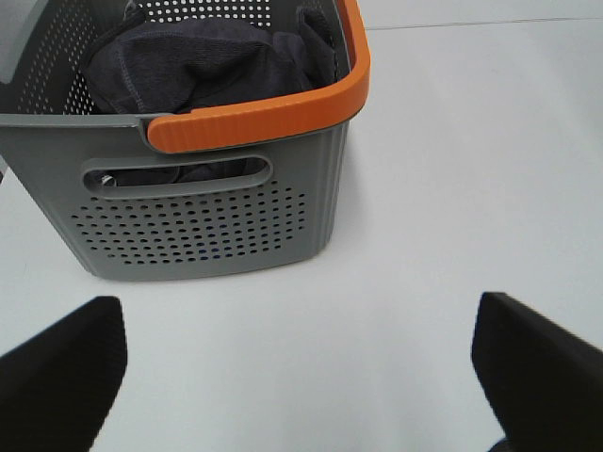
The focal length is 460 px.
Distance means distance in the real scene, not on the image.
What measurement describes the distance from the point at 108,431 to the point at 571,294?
39.0 centimetres

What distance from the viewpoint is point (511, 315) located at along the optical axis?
104 millimetres

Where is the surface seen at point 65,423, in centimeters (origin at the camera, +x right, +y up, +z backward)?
(-4.6, -4.3, -9.2)

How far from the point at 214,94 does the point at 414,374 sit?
0.305m

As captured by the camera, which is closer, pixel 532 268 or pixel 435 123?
pixel 532 268

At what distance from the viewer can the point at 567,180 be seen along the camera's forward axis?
19.70 inches

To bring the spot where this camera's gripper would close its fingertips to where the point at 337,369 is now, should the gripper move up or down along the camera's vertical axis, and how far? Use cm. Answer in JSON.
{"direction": "down", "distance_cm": 9.7}

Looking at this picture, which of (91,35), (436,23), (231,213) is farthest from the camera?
(436,23)

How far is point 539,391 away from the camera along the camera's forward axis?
0.094 meters

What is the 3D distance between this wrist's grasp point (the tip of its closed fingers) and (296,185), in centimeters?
22.0

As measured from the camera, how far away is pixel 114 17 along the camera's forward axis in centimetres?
56.1

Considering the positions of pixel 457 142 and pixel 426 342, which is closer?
pixel 426 342

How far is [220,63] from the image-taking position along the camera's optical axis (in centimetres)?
42.9

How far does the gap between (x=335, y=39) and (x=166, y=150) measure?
0.639ft

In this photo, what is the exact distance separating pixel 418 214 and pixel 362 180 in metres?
0.071

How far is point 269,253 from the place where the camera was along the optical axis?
40.1 cm

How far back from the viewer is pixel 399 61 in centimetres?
65.5

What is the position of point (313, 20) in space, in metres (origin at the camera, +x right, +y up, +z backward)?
(0.012, 0.159, -0.401)

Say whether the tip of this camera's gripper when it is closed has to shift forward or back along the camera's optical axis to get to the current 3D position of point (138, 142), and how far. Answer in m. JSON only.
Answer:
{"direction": "forward", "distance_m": 0.152}

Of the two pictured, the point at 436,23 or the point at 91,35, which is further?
the point at 436,23

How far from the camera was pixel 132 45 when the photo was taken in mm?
416

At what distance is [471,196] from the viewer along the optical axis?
0.485 meters

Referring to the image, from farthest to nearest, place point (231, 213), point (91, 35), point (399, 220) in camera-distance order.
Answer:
1. point (91, 35)
2. point (399, 220)
3. point (231, 213)

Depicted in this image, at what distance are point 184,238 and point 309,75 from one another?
0.188 m

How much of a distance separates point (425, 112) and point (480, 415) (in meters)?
0.358

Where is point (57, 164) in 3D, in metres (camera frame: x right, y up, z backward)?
(-0.151, 0.026, -0.291)

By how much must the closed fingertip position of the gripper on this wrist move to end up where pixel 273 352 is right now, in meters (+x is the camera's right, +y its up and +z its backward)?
(-0.021, -0.087, -0.254)
